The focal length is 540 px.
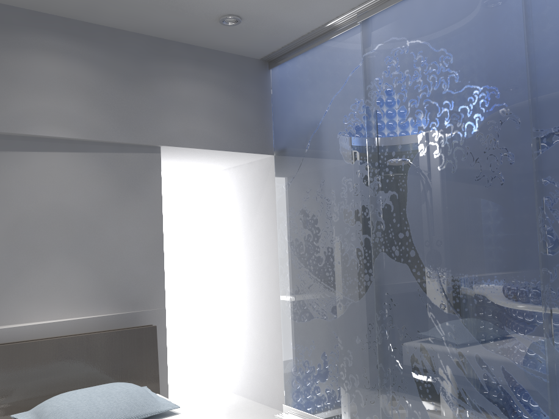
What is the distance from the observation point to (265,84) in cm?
427

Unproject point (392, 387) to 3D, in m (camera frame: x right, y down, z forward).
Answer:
(0.67, 1.06, 3.21)

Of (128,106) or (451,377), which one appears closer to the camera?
(451,377)

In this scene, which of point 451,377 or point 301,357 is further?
point 301,357

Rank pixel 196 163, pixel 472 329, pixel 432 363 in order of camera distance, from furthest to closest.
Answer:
1. pixel 196 163
2. pixel 432 363
3. pixel 472 329

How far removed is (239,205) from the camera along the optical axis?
469cm

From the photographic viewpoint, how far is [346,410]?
356cm

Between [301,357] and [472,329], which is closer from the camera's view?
[472,329]

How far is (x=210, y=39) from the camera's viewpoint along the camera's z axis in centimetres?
381

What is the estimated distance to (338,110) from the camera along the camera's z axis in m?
3.64

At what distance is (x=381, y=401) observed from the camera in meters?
3.28

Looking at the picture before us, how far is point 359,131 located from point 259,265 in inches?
59.8

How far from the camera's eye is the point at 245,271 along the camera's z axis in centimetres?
462

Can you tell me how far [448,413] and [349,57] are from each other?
2242 mm

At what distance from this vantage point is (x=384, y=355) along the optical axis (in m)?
3.26

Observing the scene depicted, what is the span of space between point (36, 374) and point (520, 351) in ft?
8.20

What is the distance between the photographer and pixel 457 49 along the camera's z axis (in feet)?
9.40

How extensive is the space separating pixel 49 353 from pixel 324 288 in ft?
5.85

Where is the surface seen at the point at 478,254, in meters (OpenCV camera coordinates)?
(1.01, 0.23, 2.75)

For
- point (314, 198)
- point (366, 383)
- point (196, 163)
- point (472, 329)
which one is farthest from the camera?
point (196, 163)

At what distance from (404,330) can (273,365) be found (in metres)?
1.48

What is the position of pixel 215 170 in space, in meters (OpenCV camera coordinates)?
(-0.58, -0.36, 4.95)

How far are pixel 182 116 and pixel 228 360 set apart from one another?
2.27 meters
